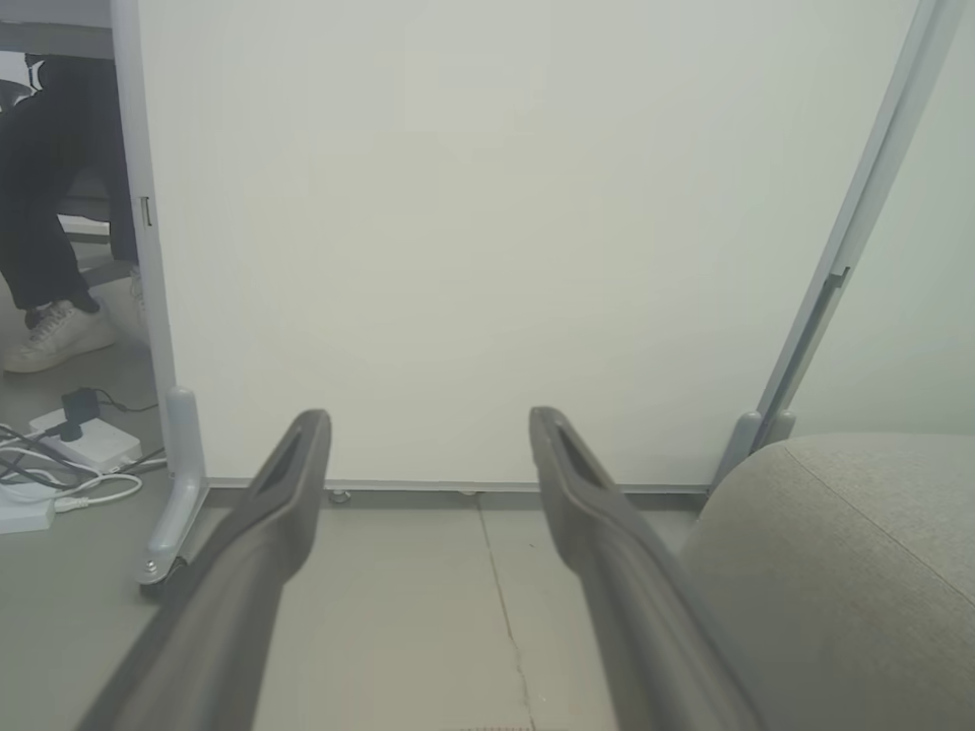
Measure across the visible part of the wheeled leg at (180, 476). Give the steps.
Actual size ≈ 24.7 cm
Endpoints: (161, 588), (194, 400)
Apparent size = √((194 − 161)² + (588 − 400)²) = 191 px
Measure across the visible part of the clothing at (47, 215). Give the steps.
Actual size ≈ 45.3 cm
Endpoints: (32, 95), (58, 300)
Apparent size = √((58 − 32)² + (300 − 95)²) = 207 px
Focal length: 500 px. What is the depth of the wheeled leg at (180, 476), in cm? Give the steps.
Distance = focal length × actual size ÷ apparent size = 500 × 24.7 ÷ 191 = 64.7 cm
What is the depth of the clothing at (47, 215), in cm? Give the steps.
Distance = focal length × actual size ÷ apparent size = 500 × 45.3 ÷ 207 = 109.4 cm
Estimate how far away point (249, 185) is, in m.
0.591
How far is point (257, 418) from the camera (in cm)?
73.5
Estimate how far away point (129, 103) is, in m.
0.530
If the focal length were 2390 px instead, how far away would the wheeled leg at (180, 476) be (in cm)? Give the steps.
Distance = focal length × actual size ÷ apparent size = 2390 × 24.7 ÷ 191 = 309.1 cm
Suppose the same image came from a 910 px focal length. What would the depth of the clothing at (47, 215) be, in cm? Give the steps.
Distance = focal length × actual size ÷ apparent size = 910 × 45.3 ÷ 207 = 199.1 cm
